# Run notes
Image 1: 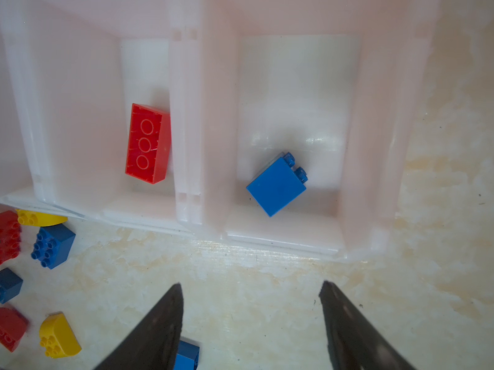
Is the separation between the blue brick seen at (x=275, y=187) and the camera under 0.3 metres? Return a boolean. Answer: true
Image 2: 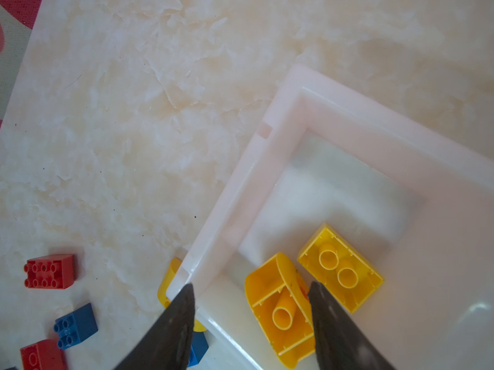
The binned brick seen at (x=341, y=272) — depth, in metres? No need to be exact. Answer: 0.15 metres
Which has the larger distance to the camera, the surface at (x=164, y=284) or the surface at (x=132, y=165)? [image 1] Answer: the surface at (x=164, y=284)
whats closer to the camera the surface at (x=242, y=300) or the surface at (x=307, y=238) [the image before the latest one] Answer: the surface at (x=307, y=238)
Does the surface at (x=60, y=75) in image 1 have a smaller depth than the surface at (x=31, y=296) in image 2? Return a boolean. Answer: true
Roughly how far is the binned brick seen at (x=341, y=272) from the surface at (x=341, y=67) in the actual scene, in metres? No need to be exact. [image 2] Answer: 0.15 metres
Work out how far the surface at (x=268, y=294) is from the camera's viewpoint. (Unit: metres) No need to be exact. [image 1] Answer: 0.24 metres
